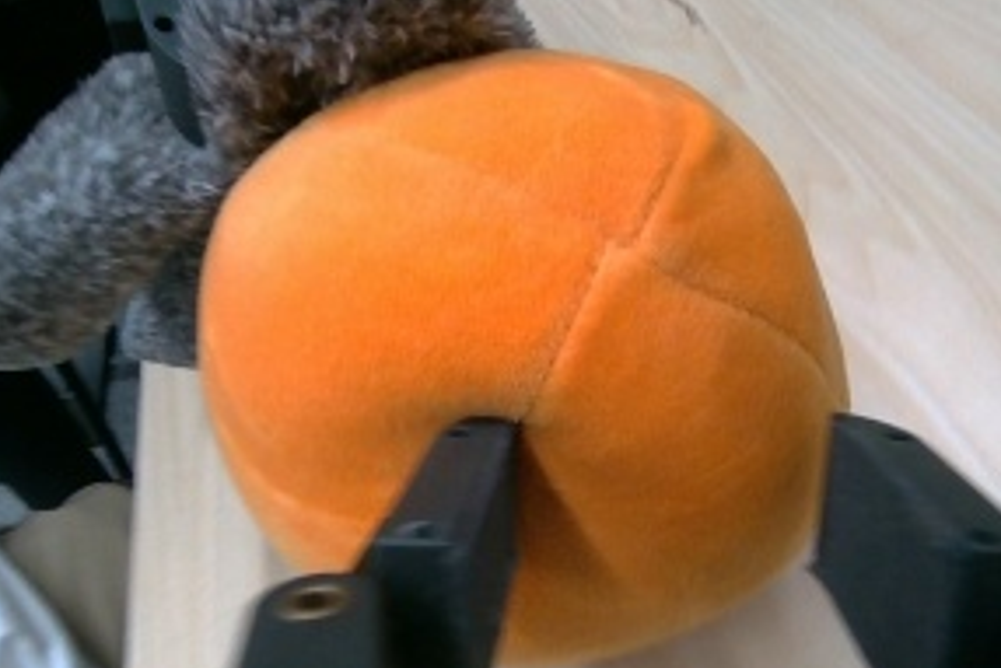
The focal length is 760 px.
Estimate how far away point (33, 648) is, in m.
0.273
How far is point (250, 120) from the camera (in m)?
0.123
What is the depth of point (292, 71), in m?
0.118
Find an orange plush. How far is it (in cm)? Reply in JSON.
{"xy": [509, 243], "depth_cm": 9.1}
